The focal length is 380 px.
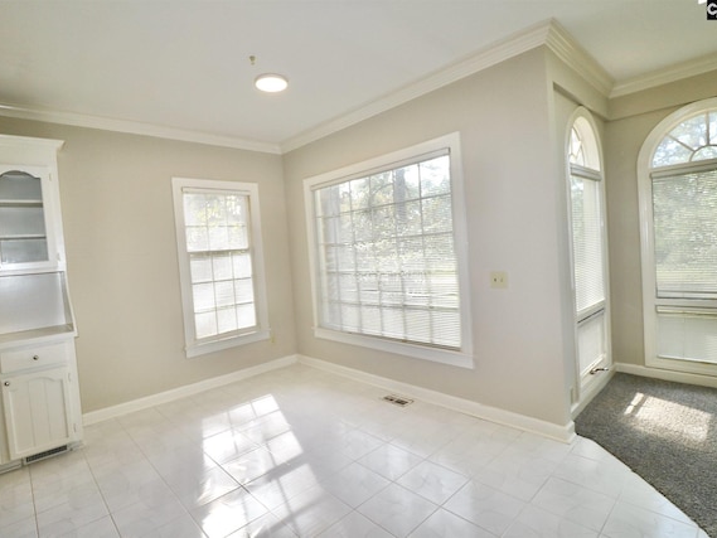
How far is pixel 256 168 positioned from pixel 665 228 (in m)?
4.09

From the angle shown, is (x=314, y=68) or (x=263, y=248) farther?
(x=263, y=248)

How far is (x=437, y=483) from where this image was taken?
2184 mm

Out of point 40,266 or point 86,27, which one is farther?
point 40,266

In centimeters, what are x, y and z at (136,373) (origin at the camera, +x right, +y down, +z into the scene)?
(-207, 98, 341)

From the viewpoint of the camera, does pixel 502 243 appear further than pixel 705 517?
Yes

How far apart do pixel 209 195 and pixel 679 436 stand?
4404mm

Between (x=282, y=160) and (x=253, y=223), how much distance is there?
0.90 metres

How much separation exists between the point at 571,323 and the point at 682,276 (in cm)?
155

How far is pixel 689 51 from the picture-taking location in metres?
2.93

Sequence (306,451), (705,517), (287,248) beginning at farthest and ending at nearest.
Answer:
(287,248), (306,451), (705,517)

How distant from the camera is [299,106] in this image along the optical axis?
132 inches

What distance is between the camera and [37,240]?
273 centimetres

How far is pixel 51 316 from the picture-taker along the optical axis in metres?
2.97

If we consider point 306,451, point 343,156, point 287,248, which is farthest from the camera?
point 287,248

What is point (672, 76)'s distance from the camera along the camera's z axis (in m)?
3.27

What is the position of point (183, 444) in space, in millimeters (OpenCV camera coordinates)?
(-1315, 1311, 2750)

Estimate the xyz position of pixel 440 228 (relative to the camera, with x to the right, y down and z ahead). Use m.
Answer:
(0.67, -0.33, 3.12)

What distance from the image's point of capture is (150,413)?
330 cm

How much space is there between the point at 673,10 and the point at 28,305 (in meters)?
4.93

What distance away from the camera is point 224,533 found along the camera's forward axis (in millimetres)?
1843

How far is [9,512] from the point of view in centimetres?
204

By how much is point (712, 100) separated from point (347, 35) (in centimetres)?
302
